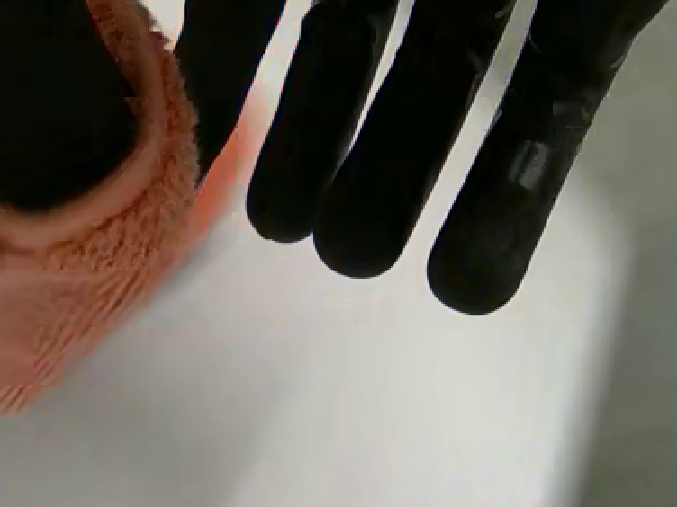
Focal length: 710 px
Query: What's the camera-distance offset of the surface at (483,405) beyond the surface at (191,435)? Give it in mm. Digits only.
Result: 139
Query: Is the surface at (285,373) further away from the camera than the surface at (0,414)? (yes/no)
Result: yes
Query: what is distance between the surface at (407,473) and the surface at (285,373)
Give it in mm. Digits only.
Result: 84
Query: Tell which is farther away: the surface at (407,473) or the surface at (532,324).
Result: surface at (532,324)
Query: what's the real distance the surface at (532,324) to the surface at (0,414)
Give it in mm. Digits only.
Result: 375
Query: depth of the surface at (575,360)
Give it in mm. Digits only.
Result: 531
